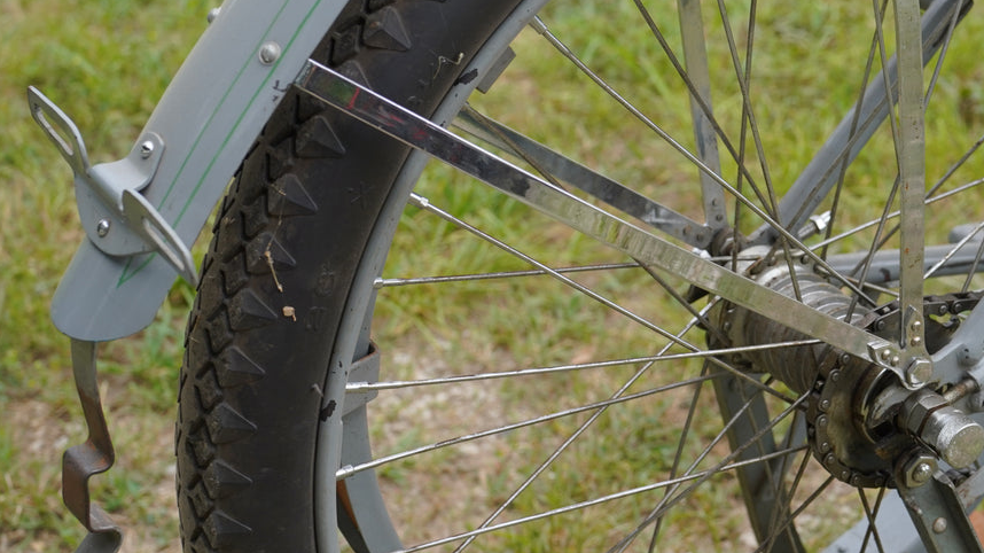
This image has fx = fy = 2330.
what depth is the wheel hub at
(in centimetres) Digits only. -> 102.0
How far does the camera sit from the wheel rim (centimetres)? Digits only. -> 117.6
